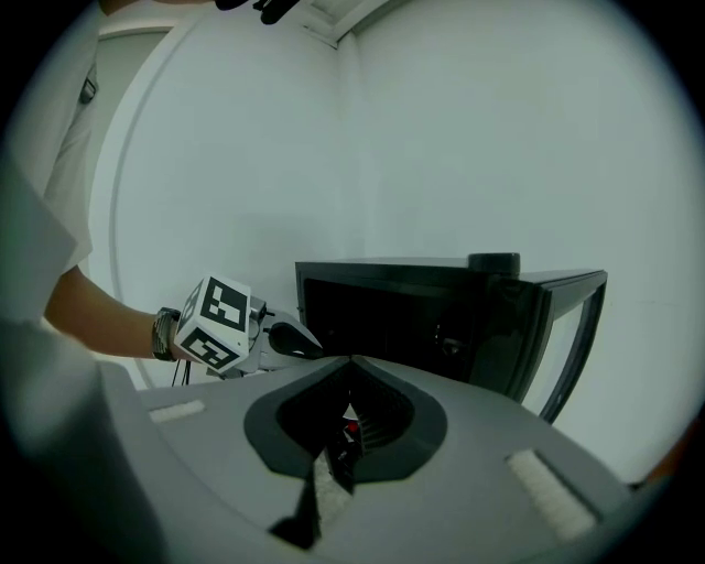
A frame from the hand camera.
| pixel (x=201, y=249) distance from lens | 41.7 cm |
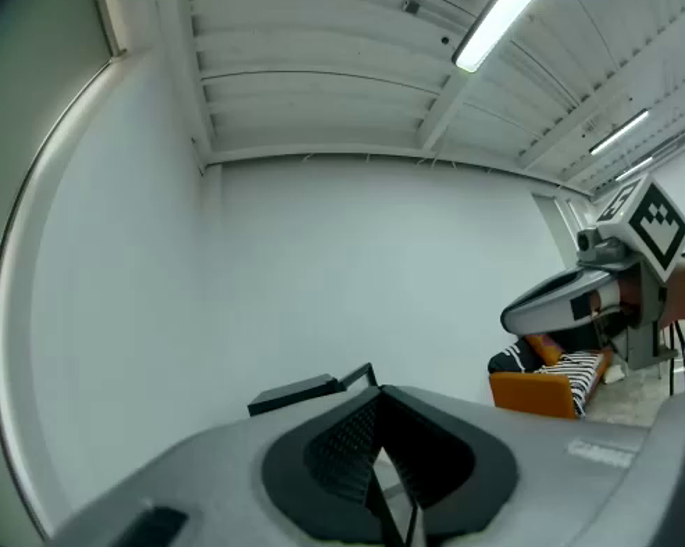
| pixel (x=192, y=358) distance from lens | 89.3 cm |
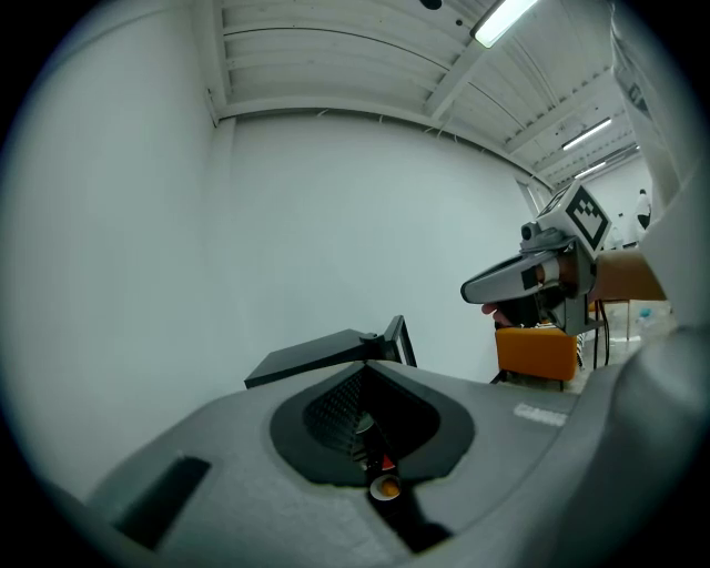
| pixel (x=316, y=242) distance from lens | 88.9 cm |
